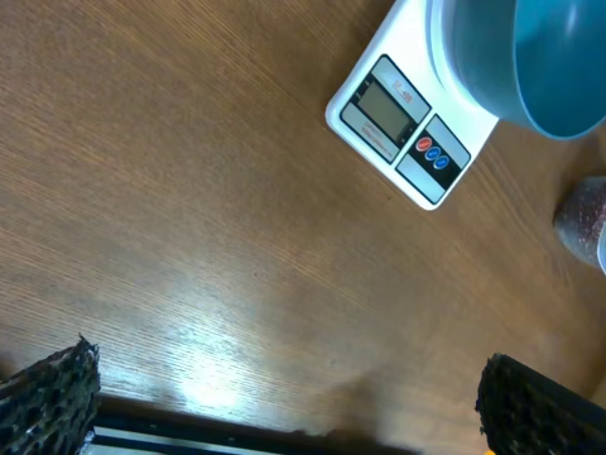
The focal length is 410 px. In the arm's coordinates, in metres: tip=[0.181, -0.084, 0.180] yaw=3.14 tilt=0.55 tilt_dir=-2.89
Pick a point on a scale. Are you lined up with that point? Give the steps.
Scale: pixel (405, 115)
Going straight down, the gripper lands at: (135, 193)
Gap right in the image ≈ 0.201 m
Gap up in the image ≈ 0.043 m
Image right, in the arm's axes = (cos(yaw), sin(yaw)) = (cos(3.14), sin(3.14)) = (-1.000, 0.002)
Image up, in the arm's axes = (-sin(yaw), cos(yaw)) = (-0.002, -1.000)
Move = gap right * image right + gap up * image up = 0.201 * (-1.000, 0.002) + 0.043 * (-0.002, -1.000) = (-0.201, -0.043) m
New position = tip + move = (0.181, -0.084) + (-0.201, -0.043) = (-0.020, -0.127) m
Length of the move = sqrt((-0.201)^2 + (-0.043)^2) = 0.206 m
Lined up (within 0.02 m)? 0.206 >= 0.02, so no
